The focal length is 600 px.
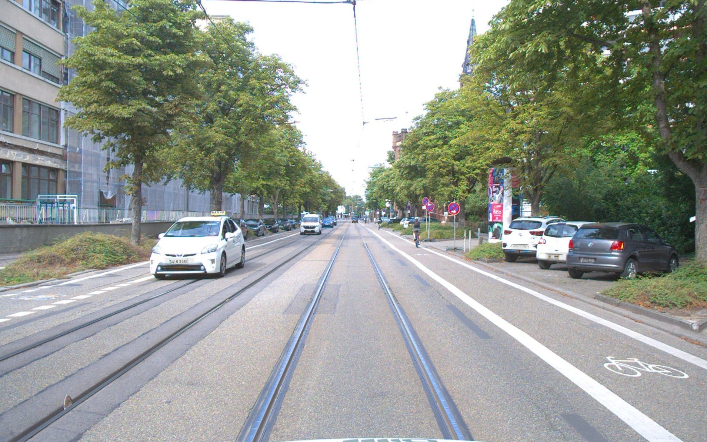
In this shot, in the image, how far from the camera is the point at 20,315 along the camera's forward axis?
9533mm

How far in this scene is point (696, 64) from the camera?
13062mm

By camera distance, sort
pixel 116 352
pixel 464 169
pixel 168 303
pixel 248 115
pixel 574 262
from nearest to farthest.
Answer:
pixel 116 352 < pixel 168 303 < pixel 574 262 < pixel 248 115 < pixel 464 169

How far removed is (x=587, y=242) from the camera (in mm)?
15450

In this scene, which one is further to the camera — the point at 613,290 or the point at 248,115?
the point at 248,115

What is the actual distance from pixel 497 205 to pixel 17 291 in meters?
21.6

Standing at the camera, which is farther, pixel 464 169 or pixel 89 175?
pixel 89 175

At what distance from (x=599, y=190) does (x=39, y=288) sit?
1033 inches

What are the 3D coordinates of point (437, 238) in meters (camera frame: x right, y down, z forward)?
(5.98, 1.18, 42.30)

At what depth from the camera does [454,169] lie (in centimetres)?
4519

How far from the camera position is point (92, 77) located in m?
20.7

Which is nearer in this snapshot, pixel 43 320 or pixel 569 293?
pixel 43 320

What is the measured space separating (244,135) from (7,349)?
29.5 m

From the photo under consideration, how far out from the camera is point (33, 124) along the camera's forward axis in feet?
138

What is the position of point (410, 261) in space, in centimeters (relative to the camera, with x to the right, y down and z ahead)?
(206, 139, 2153)

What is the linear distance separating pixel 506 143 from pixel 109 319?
1936 cm

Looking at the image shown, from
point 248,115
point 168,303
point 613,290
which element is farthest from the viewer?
point 248,115

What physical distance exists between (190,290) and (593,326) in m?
7.78

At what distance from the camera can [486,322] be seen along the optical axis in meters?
8.93

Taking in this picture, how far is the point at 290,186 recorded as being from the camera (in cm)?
7668

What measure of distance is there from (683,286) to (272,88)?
28.6 m

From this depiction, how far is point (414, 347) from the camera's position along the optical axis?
725cm

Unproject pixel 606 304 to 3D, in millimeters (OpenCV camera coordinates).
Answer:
(4710, 1485, 11087)
